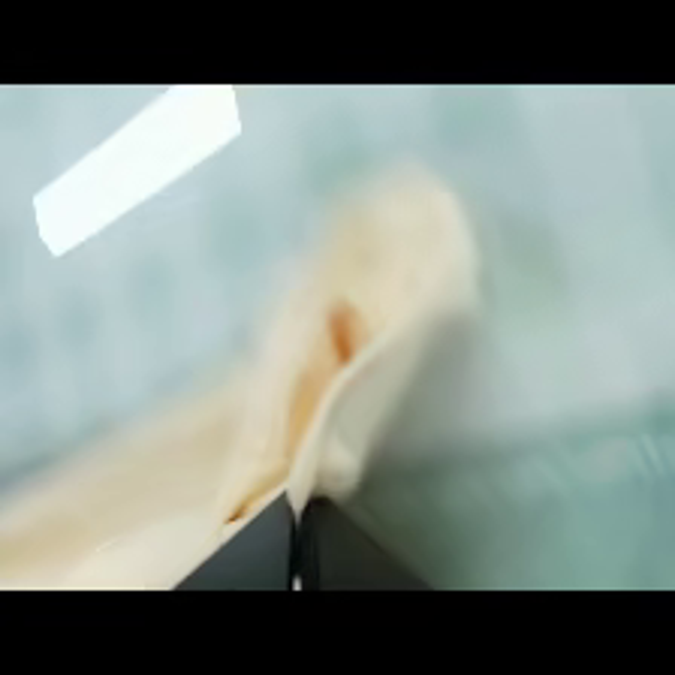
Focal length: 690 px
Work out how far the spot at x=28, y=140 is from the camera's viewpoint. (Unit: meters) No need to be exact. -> around 0.54 meters
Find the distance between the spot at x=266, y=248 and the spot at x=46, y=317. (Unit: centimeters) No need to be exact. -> around 21 centimeters
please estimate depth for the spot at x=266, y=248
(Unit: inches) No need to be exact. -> around 16 inches
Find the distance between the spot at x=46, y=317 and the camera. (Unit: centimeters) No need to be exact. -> around 52 centimeters
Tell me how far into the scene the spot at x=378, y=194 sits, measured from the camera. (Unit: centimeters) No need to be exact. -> around 36 centimeters
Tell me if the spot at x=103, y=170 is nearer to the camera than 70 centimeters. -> yes
